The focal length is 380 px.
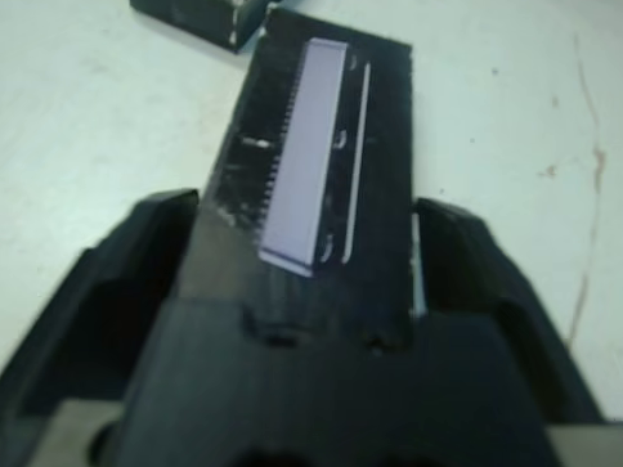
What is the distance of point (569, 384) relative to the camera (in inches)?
2.60

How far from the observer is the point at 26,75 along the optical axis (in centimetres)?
13.2

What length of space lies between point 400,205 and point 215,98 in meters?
0.09

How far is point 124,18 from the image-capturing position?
0.15m

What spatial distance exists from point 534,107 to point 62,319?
0.21 m

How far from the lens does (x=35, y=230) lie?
10.5cm

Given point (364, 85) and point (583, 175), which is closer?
point (364, 85)

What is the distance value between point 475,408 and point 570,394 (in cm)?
2.8

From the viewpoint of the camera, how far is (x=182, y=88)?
0.14 meters

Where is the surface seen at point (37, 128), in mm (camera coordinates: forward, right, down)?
(122, -89, -35)

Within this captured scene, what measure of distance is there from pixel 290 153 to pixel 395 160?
0.03 metres

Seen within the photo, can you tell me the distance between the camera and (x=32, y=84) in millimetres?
130

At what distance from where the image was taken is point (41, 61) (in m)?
0.14

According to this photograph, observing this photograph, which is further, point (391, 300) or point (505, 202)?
point (505, 202)

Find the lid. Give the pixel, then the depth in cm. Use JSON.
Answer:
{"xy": [312, 170], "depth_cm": 10.6}

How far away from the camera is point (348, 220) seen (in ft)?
0.32

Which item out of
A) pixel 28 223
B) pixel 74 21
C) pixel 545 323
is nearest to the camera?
pixel 545 323

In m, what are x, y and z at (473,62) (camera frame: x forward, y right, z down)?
(0.196, 0.082, -0.087)
